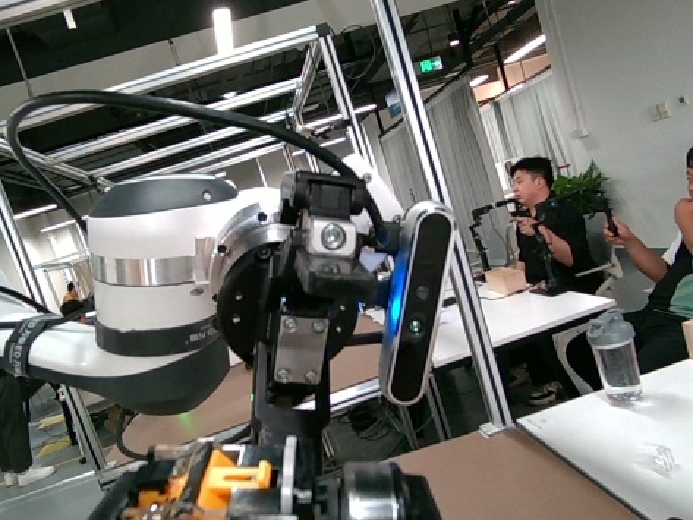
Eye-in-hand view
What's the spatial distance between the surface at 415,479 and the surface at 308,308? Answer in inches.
About 7.1 inches
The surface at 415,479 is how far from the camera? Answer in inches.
About 5.7 inches
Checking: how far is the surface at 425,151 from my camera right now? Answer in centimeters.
About 121.7 centimeters
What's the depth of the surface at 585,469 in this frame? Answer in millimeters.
About 1042 millimeters
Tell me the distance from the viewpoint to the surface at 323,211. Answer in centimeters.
About 28.6 centimeters
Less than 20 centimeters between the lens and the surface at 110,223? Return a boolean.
False
